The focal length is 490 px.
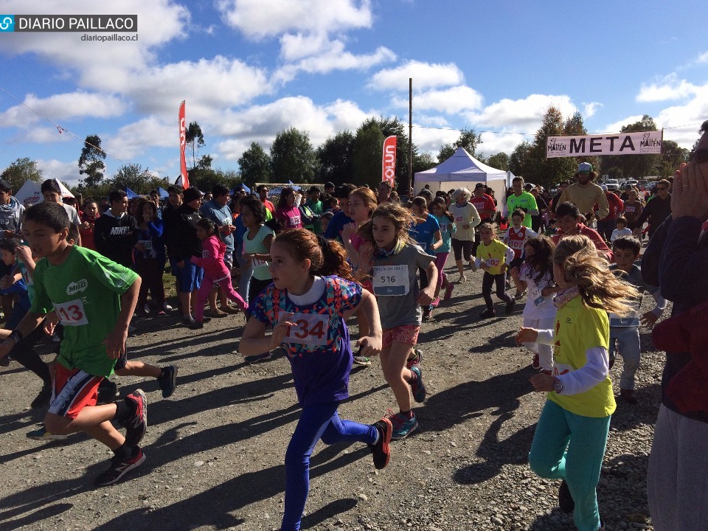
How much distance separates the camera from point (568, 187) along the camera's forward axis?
8.40 meters

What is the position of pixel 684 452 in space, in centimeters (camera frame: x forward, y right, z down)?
(168, 112, 64)

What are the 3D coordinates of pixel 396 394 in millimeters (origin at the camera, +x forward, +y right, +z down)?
(3873, 333, 1017)

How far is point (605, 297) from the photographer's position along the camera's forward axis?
2523 millimetres

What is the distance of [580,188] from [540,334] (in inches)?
250

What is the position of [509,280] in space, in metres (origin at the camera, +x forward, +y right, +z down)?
(10.39, 3.28, 0.32)

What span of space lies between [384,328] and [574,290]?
5.34 feet

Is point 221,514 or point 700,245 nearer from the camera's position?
point 700,245

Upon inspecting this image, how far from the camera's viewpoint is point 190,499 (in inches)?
125

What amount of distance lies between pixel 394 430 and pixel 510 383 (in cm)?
169

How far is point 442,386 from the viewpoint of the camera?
197 inches

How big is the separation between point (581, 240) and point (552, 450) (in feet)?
4.11

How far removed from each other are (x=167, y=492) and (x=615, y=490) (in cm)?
289

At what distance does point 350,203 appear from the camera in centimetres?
494

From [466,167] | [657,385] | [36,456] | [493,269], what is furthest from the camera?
[466,167]

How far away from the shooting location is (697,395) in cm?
161

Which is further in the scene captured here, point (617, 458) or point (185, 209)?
point (185, 209)

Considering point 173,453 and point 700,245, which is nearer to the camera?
point 700,245

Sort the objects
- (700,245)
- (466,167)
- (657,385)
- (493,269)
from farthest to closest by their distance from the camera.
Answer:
(466,167), (493,269), (657,385), (700,245)

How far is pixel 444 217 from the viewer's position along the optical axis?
9.15 metres

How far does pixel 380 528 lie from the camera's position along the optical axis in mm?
2819

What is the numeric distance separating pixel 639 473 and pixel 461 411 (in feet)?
4.74

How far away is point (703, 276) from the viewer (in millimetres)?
1568
